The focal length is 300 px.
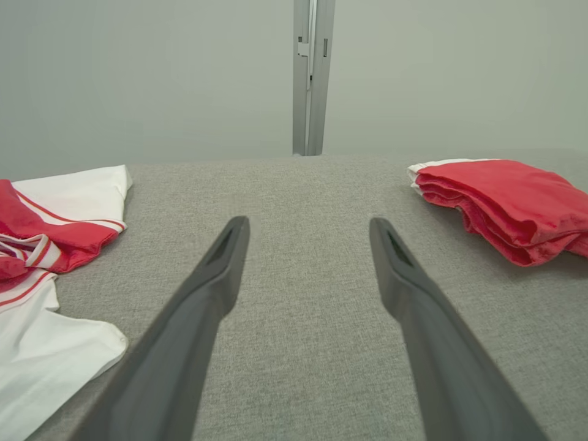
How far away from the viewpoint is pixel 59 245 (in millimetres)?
241

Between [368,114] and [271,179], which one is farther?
[368,114]

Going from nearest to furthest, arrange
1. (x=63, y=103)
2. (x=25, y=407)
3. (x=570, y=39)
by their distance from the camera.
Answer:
1. (x=25, y=407)
2. (x=63, y=103)
3. (x=570, y=39)

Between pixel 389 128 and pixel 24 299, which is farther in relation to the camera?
pixel 389 128

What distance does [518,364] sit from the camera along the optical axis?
0.616 feet

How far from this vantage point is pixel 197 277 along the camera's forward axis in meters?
0.08

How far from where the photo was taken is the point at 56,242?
0.24 meters

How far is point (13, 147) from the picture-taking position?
0.66 meters

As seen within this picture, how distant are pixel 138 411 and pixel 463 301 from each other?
0.23m

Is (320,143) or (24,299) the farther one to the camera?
(320,143)

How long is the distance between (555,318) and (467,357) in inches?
8.88

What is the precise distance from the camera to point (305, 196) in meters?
0.34

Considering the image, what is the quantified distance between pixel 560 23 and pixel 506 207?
788 millimetres

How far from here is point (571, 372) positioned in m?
0.18

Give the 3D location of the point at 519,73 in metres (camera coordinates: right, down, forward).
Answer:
(0.573, -0.374, 0.719)

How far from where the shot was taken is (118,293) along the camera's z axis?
0.22m

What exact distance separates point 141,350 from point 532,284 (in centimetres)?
28.8

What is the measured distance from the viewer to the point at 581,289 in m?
0.24

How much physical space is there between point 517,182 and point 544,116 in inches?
30.87

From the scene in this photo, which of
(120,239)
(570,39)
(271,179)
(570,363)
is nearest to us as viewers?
(570,363)

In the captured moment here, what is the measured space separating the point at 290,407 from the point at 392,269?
0.411ft

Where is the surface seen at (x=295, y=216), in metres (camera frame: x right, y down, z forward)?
(0.002, -0.004, 0.302)

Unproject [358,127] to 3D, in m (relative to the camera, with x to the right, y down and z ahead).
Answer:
(0.164, -0.234, 0.743)
